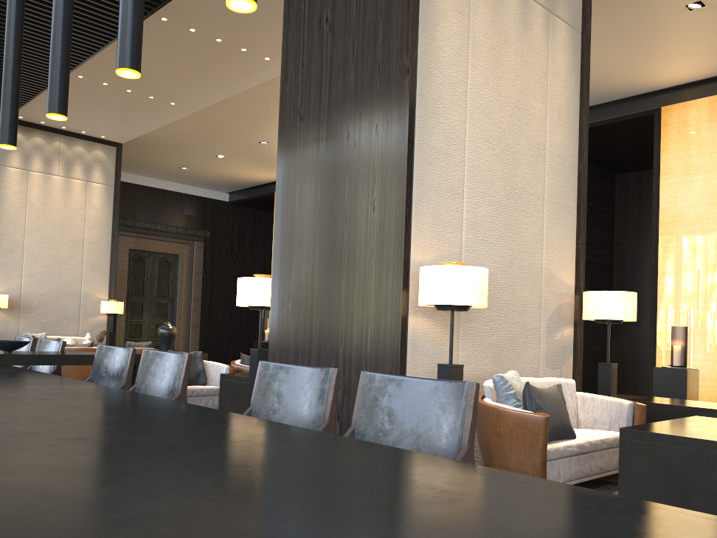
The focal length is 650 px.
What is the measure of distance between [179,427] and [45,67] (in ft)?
25.1

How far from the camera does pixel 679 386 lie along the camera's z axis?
792 cm

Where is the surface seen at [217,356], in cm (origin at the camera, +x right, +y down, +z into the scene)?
(-357, 221, 1647)

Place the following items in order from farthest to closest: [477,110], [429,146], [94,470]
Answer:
[477,110]
[429,146]
[94,470]

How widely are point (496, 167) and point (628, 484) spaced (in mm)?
2181

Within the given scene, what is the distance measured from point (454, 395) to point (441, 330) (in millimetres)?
2140

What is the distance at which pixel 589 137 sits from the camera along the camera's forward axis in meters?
10.4

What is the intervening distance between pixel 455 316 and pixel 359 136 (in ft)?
4.15

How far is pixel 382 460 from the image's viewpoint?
125 cm

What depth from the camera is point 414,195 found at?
3.86 metres

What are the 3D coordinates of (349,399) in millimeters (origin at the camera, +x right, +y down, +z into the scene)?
(-56, 796, 3940)

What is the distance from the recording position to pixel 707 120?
863 cm

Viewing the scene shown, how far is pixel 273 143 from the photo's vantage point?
12276 mm

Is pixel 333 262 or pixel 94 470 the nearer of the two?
pixel 94 470

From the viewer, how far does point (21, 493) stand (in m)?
0.91

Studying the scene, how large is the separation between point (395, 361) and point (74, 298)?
9.04 m

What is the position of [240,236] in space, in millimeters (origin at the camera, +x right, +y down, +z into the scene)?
(-3093, -842, 17108)

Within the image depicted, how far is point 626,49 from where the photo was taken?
25.8 feet

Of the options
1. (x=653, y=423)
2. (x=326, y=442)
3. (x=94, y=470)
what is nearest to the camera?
(x=94, y=470)

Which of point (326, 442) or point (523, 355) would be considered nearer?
point (326, 442)

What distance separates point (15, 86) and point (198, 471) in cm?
194

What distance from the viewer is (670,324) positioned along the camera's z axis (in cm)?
812

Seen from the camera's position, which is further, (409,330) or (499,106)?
(499,106)
